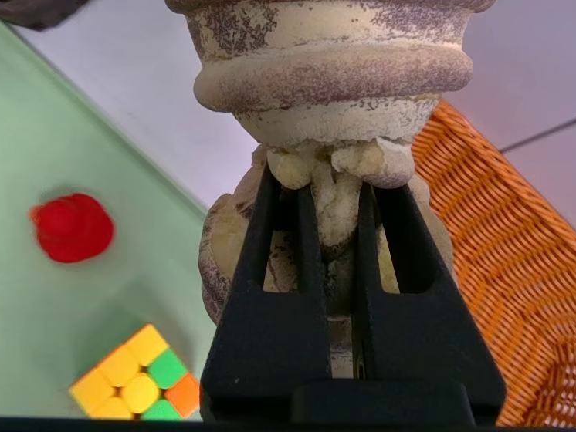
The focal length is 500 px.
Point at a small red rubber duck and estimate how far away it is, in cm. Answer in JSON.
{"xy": [75, 226], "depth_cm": 31.4}
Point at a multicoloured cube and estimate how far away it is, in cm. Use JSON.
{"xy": [140, 384], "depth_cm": 28.1}
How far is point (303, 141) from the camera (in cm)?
8.7
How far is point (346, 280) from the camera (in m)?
0.095
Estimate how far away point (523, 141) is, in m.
0.354
